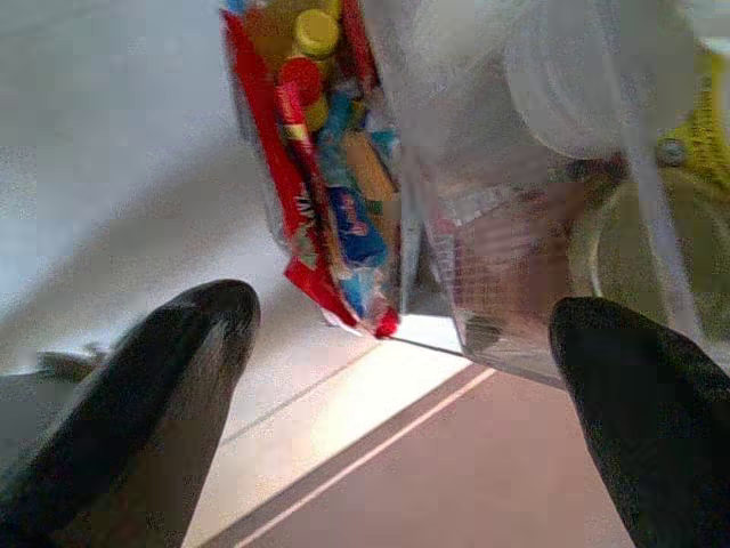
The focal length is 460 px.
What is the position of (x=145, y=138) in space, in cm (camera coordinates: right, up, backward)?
(-28.8, 17.2, -60.1)

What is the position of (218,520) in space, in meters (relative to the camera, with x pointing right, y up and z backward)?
(-0.200, -0.342, -0.624)

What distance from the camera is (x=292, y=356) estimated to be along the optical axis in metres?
0.657

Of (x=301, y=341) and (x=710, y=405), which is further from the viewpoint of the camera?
(x=301, y=341)

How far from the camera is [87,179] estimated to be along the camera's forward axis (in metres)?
0.584

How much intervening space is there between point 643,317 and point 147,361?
8.4cm

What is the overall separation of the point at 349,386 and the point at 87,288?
1.241 ft

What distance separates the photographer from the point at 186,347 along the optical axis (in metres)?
0.068

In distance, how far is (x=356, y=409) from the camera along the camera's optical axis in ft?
2.261

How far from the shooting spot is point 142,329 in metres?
0.070

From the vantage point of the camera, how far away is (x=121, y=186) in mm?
594

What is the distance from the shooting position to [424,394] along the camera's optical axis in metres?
0.725

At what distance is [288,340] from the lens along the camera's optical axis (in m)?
0.655

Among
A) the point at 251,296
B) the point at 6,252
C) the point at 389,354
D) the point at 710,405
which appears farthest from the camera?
the point at 389,354

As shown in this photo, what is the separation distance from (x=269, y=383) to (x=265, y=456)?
0.103 metres

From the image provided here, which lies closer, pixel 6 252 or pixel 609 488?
pixel 609 488

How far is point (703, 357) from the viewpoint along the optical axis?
2.71 inches

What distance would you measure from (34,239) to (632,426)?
2.217 feet

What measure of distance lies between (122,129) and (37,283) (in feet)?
0.726

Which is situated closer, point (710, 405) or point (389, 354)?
point (710, 405)

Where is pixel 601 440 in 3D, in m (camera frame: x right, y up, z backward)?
(0.041, -0.030, -0.080)

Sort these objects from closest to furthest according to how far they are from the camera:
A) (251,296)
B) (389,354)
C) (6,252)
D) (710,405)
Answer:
(710,405), (251,296), (6,252), (389,354)
